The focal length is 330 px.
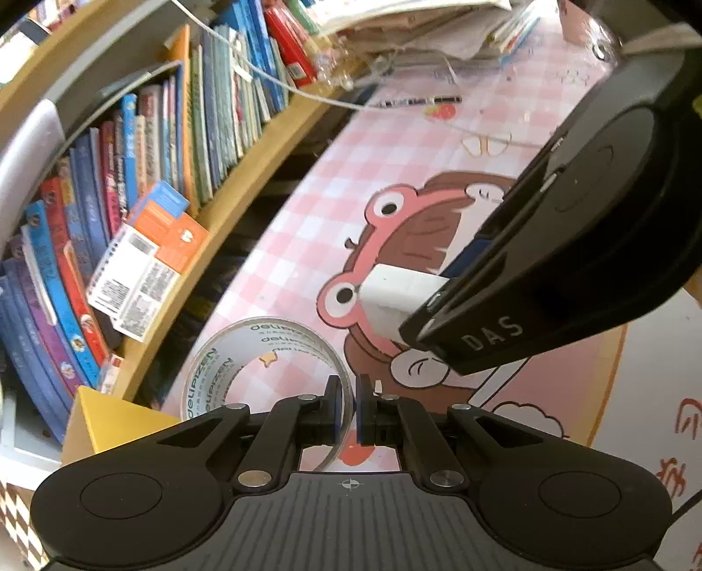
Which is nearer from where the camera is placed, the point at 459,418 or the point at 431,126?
the point at 459,418

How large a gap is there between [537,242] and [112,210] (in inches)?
15.46

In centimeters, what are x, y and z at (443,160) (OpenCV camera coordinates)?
(8.5, -13.3, 27.7)

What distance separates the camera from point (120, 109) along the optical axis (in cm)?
24.6

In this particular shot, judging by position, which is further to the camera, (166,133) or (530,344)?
(166,133)

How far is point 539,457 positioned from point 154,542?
79 millimetres

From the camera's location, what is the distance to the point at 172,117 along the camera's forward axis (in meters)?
0.30

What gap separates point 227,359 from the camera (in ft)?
0.52

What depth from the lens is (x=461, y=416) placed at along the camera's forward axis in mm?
86

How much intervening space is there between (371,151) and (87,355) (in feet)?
1.37

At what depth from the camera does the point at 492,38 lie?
0.889 ft

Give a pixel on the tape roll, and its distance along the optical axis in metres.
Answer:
(263,351), 0.165 metres

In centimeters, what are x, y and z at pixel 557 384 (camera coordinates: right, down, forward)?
(11.9, 4.7, 15.9)

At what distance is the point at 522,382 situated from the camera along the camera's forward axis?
17.0 cm

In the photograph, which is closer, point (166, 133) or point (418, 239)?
point (418, 239)

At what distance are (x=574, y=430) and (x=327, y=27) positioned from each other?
1.387 ft

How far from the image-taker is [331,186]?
13.13 inches

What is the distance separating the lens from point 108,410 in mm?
191
